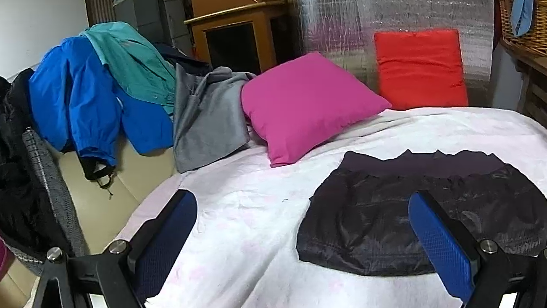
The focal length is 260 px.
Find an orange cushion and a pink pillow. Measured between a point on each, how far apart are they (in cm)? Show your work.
Orange cushion: pixel (421, 71), depth ≈ 100.3 cm
Pink pillow: pixel (304, 100), depth ≈ 76.9 cm
Gap across the image ≈ 52.2 cm
Depth gap = 100.3 - 76.9 = 23.4 cm
Total distance = √(gap across the image² + depth gap²) = √(52.2² + 23.4²) = 57.2 cm
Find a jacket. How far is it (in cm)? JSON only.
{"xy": [136, 64], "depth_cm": 74.0}
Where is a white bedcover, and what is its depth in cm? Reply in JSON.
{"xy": [238, 278], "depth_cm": 40.0}
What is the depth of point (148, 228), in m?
0.081
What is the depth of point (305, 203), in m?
0.562
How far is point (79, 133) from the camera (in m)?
0.438
